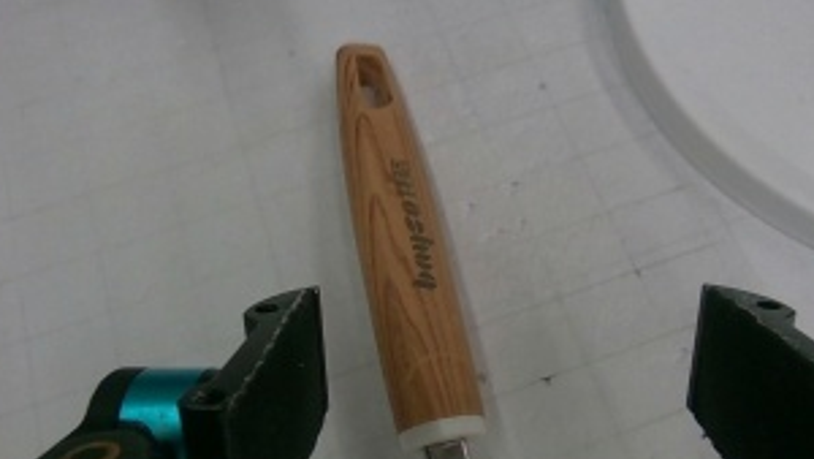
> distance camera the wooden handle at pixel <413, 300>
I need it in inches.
The depth is 5.4 in.
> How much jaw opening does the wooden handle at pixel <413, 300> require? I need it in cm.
Around 2.1 cm, I'd say.
